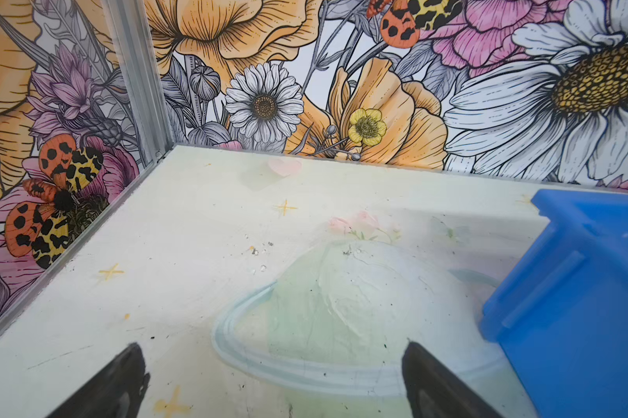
The along-axis distance from the fingertips to the blue bin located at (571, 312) works out to 1.9 inches.
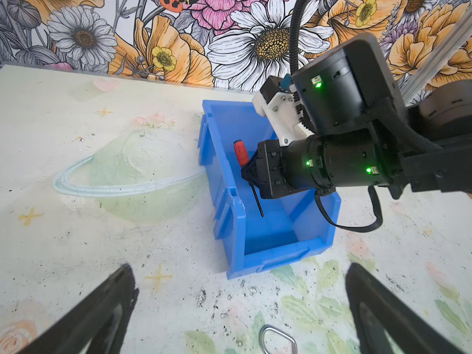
The along-axis distance from the fingertips to the blue bin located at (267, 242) works out to 7.4 inches.
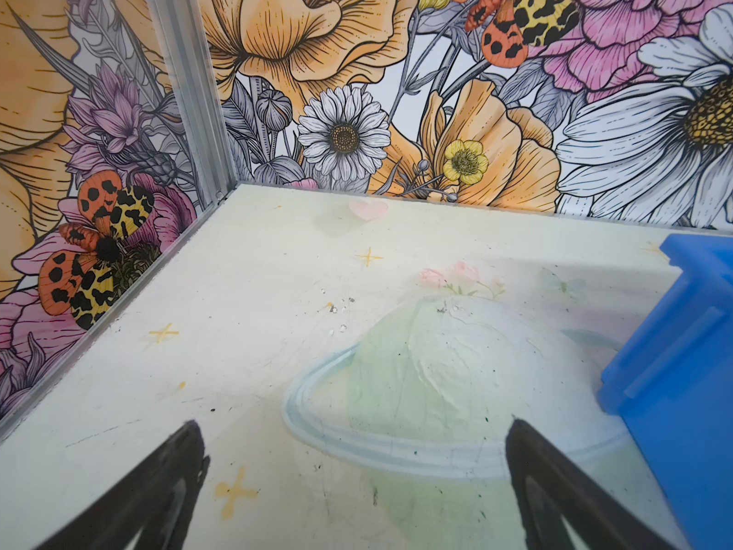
The along-axis distance from the fingertips to the blue bin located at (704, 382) works out to 1.9 inches.
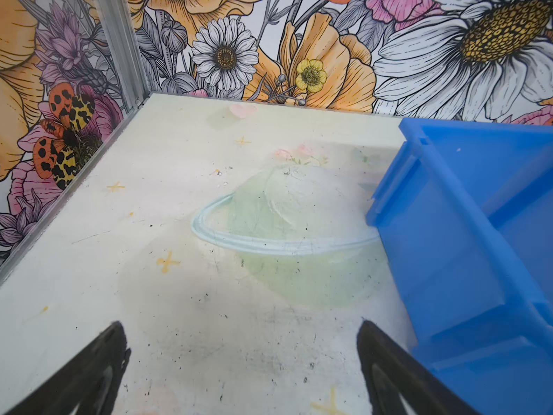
The along-axis distance from the fingertips to the blue bin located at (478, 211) works out to 2.9 inches.
